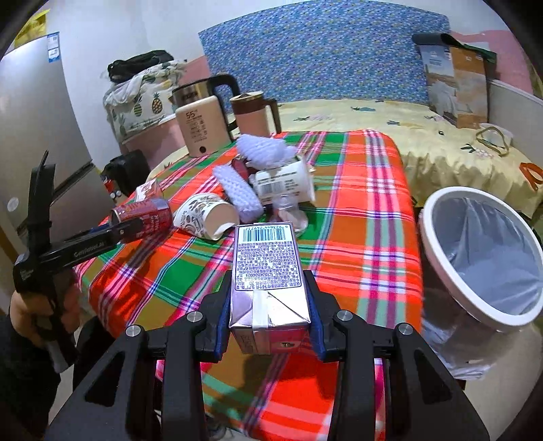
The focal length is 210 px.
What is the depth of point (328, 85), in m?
1.18
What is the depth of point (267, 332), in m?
0.08
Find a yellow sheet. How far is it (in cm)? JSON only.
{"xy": [434, 159], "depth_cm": 46.1}
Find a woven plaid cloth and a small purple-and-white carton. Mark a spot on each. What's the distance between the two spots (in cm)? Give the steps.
Woven plaid cloth: pixel (359, 248), depth ~ 19.6 cm
Small purple-and-white carton: pixel (270, 320), depth ~ 8.3 cm
Gap across the image ~ 9.4 cm
Depth gap = 19.6 - 8.3 = 11.3 cm
Distance = sqrt(gap across the image**2 + depth gap**2) = sqrt(9.4**2 + 11.3**2) = 14.7 cm
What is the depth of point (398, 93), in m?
1.02
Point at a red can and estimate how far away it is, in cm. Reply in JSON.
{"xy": [155, 213], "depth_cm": 25.2}
